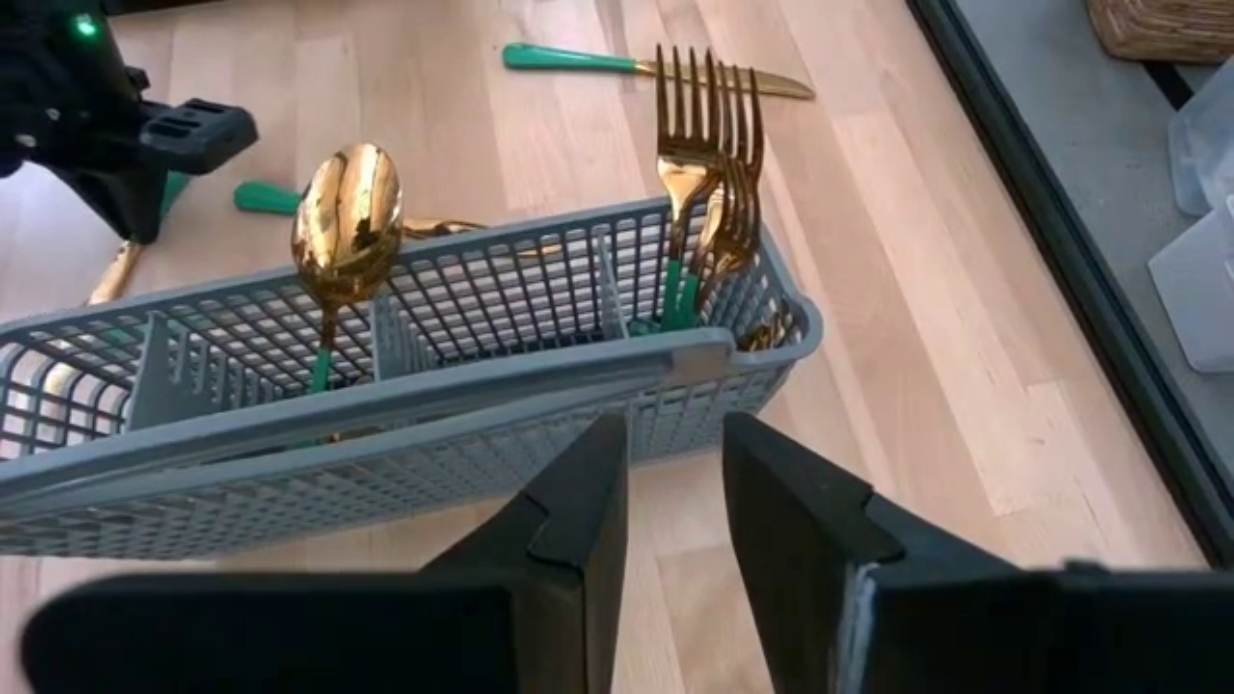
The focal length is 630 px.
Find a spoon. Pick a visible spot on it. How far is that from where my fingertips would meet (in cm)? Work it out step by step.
Where the fingertips would meet: pixel (676, 452), depth ≈ 10.9 cm
Spoon: pixel (344, 222), depth ≈ 26.0 cm
Ahead = object depth - fingertip depth = 26.0 - 10.9 = 15.1 cm
Right of the fingertips ≈ -12.3 cm
Down from the fingertips ≈ -6.9 cm
Distance = √(ahead² + right² + down²) = √(15.1² + (-12.3)² + (-6.9)²) = 20.7 cm
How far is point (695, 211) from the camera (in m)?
0.271
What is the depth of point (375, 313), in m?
0.270
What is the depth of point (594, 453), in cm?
8.8
